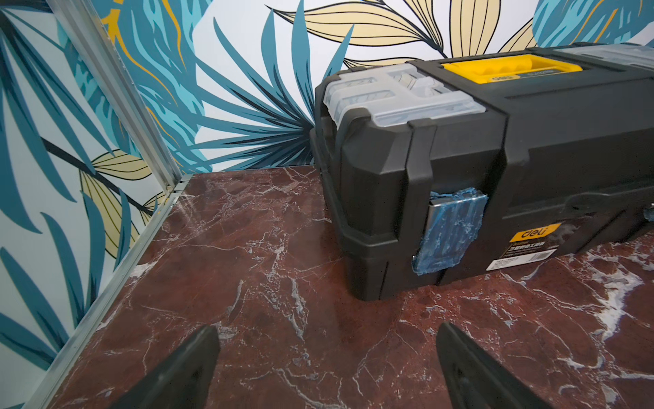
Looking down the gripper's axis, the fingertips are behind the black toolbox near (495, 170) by 9.0 cm.
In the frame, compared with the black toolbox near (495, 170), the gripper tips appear lower.
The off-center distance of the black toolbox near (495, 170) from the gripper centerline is 11.8 cm right.
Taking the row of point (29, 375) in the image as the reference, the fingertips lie above it.
